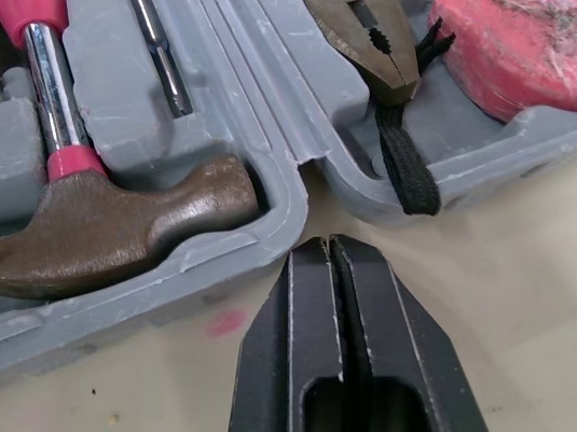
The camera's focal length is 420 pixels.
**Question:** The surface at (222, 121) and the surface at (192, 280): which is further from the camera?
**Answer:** the surface at (222, 121)

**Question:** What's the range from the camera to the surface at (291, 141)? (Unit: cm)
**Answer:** 9.9 cm

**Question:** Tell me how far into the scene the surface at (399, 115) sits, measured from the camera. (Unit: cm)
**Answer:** 11.1 cm

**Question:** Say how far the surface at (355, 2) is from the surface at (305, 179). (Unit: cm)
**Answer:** 5.7 cm

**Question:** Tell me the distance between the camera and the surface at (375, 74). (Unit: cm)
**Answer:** 11.1 cm

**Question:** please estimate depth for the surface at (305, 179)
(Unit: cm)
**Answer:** 11.3 cm

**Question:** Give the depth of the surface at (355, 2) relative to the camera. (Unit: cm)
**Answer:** 12.5 cm

